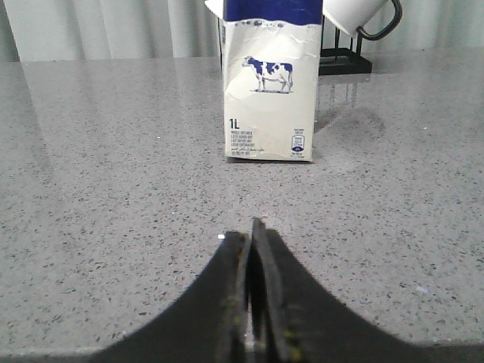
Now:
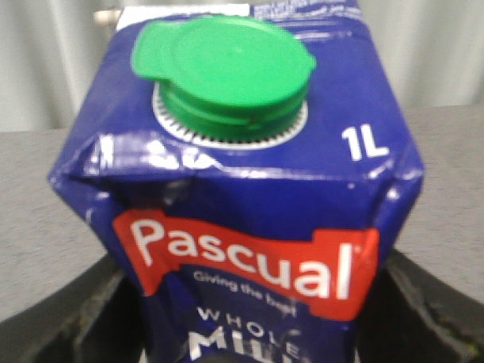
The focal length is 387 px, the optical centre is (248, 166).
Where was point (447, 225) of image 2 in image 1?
[459, 88]
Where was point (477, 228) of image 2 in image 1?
[483, 89]
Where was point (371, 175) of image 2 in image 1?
out of view
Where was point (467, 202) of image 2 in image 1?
[478, 80]
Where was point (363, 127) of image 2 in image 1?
out of view
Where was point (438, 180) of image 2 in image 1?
[457, 73]
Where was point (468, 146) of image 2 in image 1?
out of view
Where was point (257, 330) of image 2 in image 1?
out of view
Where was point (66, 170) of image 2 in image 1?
out of view
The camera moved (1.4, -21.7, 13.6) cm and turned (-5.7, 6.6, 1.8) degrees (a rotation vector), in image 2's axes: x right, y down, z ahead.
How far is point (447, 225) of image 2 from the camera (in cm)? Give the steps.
Match in image 1: (459, 88)
Lens distortion: small
Corrected for the turn = (459, 88) rotated by (5.7, -6.6, -1.8) degrees = (406, 47)
Shift in y = 47 - 225 = -178 px
Pixels from centre = 47 - 166 = -119 px
Depth = (focal length * move down - pixels from centre * move ahead) / shift = (387 * (-21.7) - (-119) * 13.6) / (-178) = (-8397.9 - (-1618.4)) / (-178) = -6779.5 / (-178) = 38.1 cm
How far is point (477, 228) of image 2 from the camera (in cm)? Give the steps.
Match in image 1: (483, 89)
Lens distortion: small
Corrected for the turn = (483, 89) rotated by (5.7, -6.6, -1.8) degrees = (428, 47)
Shift in y = 47 - 228 = -181 px
Pixels from centre = 47 - 166 = -119 px
Depth = (focal length * move down - pixels from centre * move ahead) / shift = (387 * (-21.7) - (-119) * 13.6) / (-181) = (-8397.9 - (-1618.4)) / (-181) = -6779.5 / (-181) = 37.5 cm
